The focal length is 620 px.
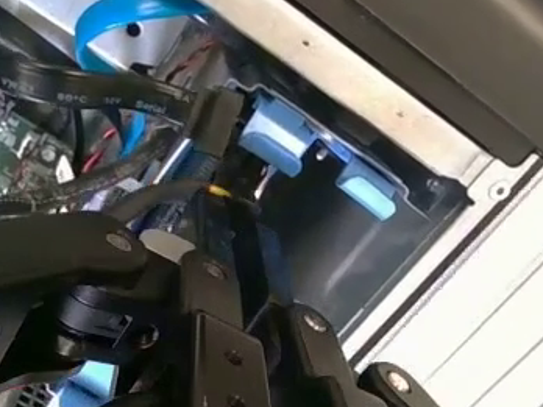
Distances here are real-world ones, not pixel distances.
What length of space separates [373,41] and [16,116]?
202mm

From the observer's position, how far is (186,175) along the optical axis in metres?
0.159

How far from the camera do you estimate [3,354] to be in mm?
95

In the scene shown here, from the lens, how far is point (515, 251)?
0.362 m

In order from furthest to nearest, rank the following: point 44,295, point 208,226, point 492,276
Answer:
point 492,276
point 208,226
point 44,295

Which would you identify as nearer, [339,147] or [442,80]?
[442,80]

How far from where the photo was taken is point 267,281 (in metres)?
0.132

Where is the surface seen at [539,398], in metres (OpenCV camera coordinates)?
(0.171, 0.125, 0.404)

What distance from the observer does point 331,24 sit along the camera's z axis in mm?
141

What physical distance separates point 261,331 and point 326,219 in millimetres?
116

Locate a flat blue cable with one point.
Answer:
(130, 8)

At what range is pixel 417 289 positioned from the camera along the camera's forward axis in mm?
171

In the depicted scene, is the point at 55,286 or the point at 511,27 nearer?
the point at 55,286

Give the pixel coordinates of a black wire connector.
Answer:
(214,125)

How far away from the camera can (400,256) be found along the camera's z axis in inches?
7.02

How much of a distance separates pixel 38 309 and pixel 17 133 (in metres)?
0.212

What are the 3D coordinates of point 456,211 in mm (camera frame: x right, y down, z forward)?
(47, 2, 166)

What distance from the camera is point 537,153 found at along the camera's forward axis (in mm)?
156
